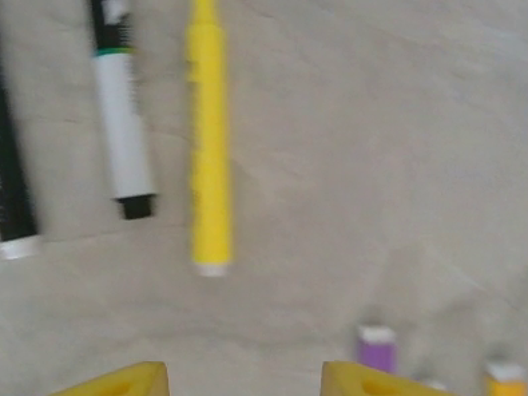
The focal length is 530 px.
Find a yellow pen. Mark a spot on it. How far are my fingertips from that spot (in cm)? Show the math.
Where the fingertips would meet: at (245, 390), depth ≈ 9.3 cm
Yellow pen: at (205, 36), depth ≈ 20.3 cm
Ahead = object depth - fingertip depth = 20.3 - 9.3 = 11.0 cm
Right of the fingertips ≈ -1.5 cm
Down from the fingertips ≈ -9.5 cm
Distance = sqrt(ahead^2 + right^2 + down^2) = sqrt(11.0^2 + (-1.5)^2 + (-9.5)^2) = 14.6 cm
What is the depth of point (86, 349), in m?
0.215
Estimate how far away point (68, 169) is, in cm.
21.4
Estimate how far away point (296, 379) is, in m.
0.221
